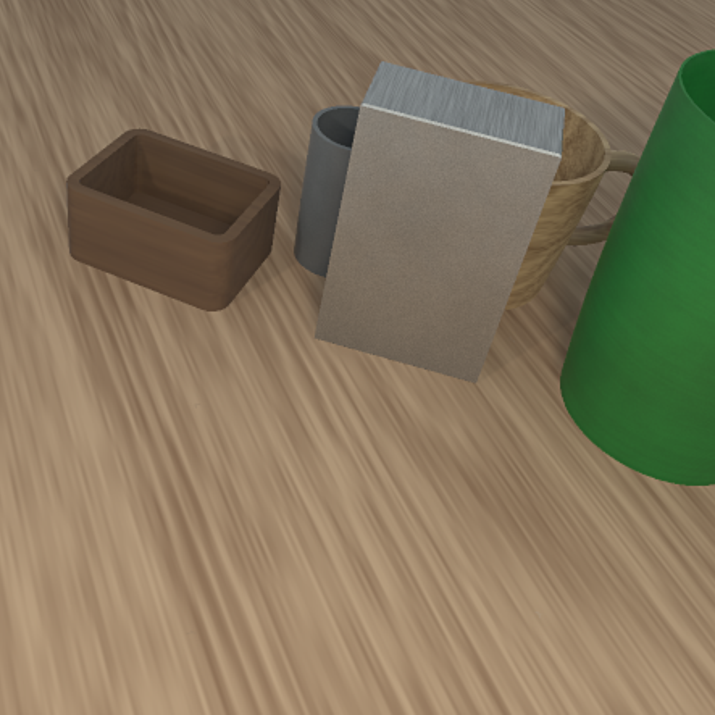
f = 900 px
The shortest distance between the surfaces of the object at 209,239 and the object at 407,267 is 37 millimetres.
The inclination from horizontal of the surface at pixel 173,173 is 90°.
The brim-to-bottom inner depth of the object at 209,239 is 33 millimetres.
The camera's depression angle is 42°.
